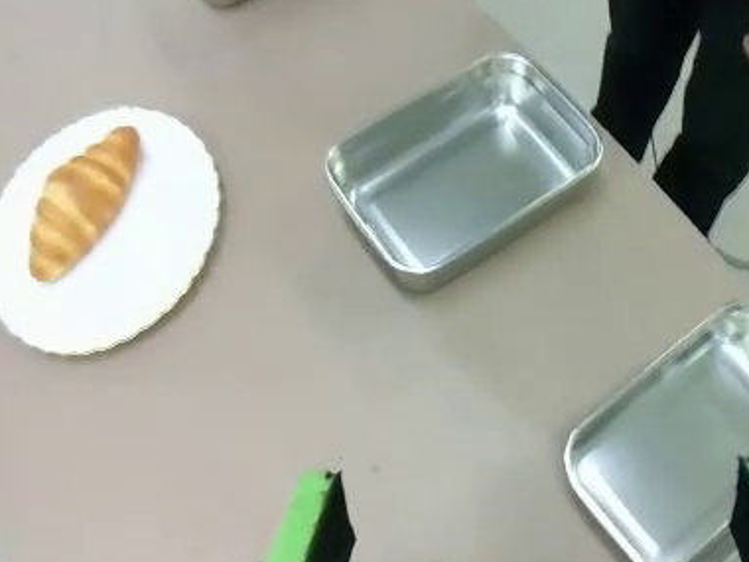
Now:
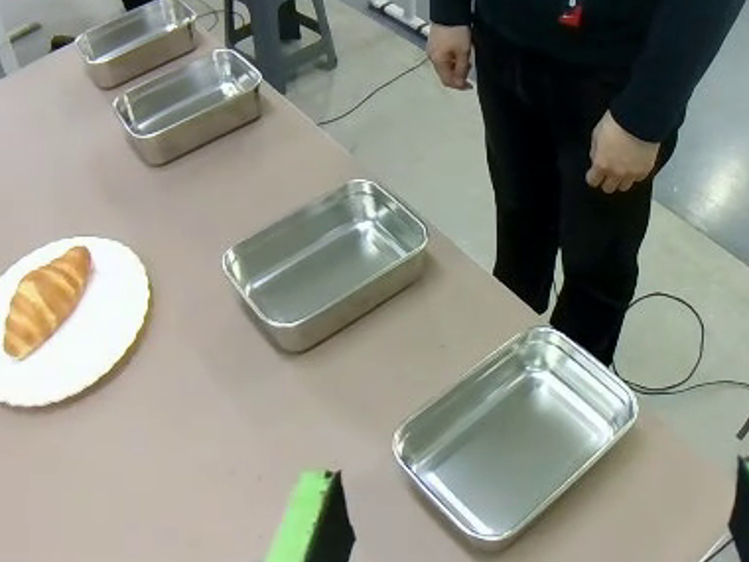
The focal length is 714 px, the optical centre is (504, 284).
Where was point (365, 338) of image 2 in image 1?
[511, 275]
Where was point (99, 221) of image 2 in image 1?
[150, 83]
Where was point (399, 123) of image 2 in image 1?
out of view
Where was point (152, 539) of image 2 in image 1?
[240, 542]
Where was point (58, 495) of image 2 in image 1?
[112, 476]
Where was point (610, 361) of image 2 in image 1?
[707, 230]
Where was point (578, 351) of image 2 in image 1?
out of view
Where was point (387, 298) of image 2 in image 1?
[539, 221]
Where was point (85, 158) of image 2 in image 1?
out of view
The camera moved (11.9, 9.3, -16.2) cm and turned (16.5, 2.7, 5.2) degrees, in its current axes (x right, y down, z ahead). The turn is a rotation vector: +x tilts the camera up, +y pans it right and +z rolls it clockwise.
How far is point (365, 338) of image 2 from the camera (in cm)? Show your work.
Same point in image 1: (511, 275)
Lens distortion: small
With the camera's turn undone = (511, 275) rotated by (-16.5, -2.7, -5.2) degrees = (486, 486)
Parallax in y = 486 - 338 = 148 px
Pixels from centre = 486 - 284 = 202 px
Depth = (focal length * move down - pixels from centre * move ahead) / parallax = (714 * 9.3 - 202 * (-16.2)) / 148 = (6640.2 - (-3272.4)) / 148 = 9912.6 / 148 = 67.0 cm
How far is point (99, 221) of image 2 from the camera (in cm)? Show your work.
Same point in image 1: (150, 83)
Lens distortion: too large to triangulate
Depth by eye ≈ 75.4 cm
